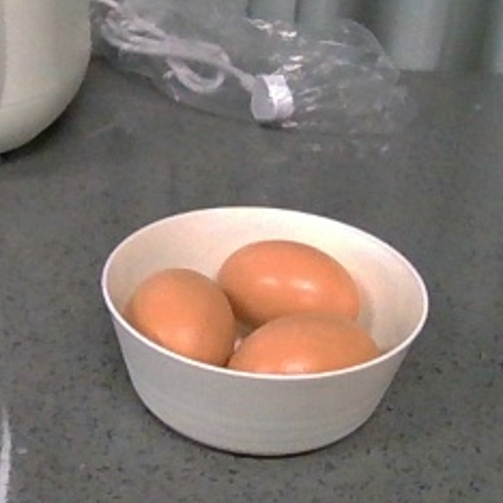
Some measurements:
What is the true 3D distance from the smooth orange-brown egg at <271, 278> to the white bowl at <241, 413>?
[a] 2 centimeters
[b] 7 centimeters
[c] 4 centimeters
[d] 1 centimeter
[b]

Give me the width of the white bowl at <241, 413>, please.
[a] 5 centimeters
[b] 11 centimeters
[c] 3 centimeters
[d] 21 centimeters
[b]

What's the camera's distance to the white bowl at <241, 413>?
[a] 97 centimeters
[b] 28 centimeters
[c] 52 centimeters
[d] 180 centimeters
[b]

